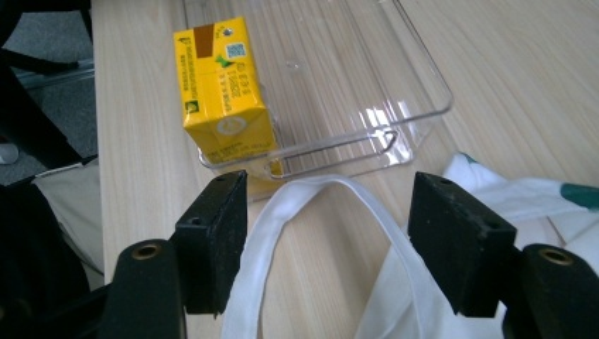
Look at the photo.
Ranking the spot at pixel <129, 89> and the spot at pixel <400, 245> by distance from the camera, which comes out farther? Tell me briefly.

The spot at pixel <129, 89> is more distant.

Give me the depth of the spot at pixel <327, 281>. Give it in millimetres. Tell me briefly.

It's about 220 millimetres away.

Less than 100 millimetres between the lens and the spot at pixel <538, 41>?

No

